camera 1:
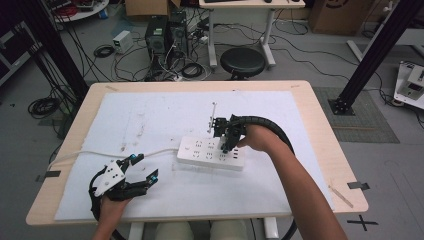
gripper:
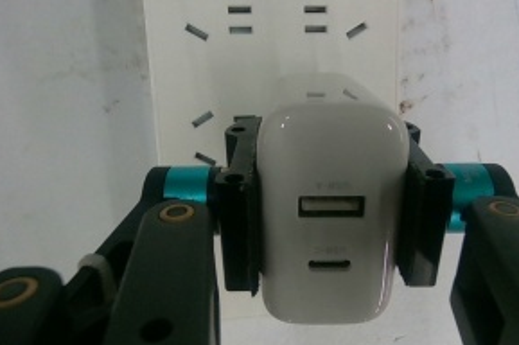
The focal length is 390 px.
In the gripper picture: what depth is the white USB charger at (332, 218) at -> 0.088m.
